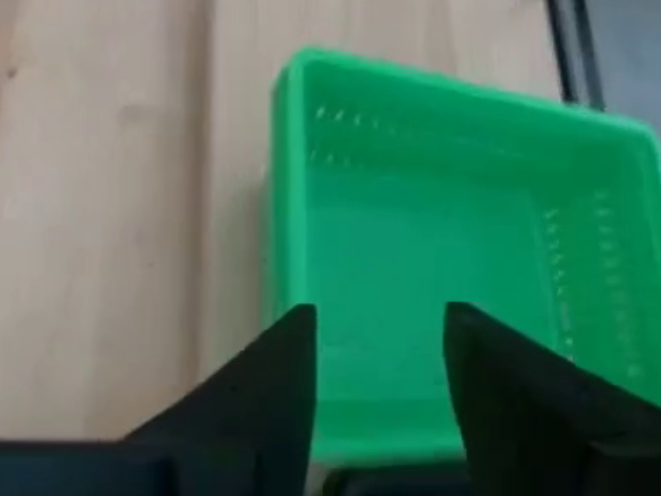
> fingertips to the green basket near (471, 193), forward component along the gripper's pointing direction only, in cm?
~14.4 cm
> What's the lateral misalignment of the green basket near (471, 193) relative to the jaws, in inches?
2.1 in to the right
